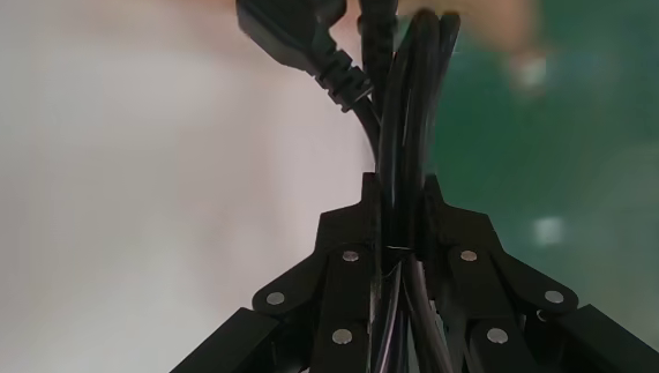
If you measured from the camera, would the surface at <476, 269> or the surface at <330, 364> be closer? the surface at <330, 364>
Give the depth of the surface at <360, 274> relative to the camera. 10.3 centimeters
How much distance lies between the surface at <244, 326> and the surface at <476, 269>, point to point? 4.8 centimeters
From the camera, how far is the surface at <244, 326>? 9.3 centimeters
Where along the depth axis is the surface at <191, 372>, counting from the camera? 8.3 centimeters
